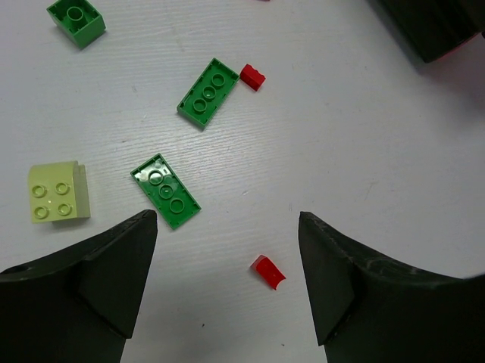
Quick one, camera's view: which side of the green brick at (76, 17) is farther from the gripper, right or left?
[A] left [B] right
A
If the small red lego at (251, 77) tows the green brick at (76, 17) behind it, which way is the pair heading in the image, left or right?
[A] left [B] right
B
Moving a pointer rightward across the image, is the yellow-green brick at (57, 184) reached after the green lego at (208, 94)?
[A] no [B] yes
A
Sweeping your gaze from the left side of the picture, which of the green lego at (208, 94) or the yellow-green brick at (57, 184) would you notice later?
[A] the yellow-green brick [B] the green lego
B
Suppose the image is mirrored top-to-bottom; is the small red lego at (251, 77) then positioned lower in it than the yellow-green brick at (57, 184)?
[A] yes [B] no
A
